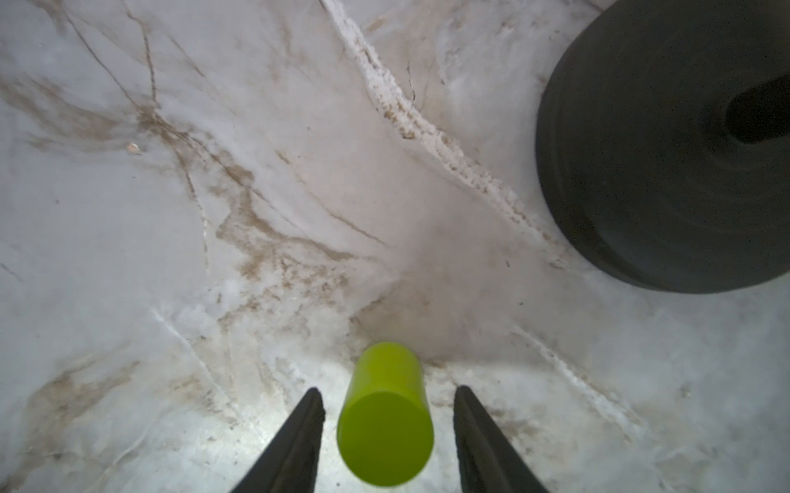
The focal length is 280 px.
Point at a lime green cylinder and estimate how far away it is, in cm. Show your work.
Location: (385, 427)
Opposite edges: (338, 423), (428, 406)
Apparent size = sqrt((428 - 338)**2 + (423 - 406)**2) = 92 px
True size ~ 2.8 cm
Depth = focal length * true size / apparent size = 280 * 2.8 / 92 = 8.5 cm
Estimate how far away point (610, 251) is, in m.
0.106
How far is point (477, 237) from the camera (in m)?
0.118
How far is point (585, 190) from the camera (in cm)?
10.5
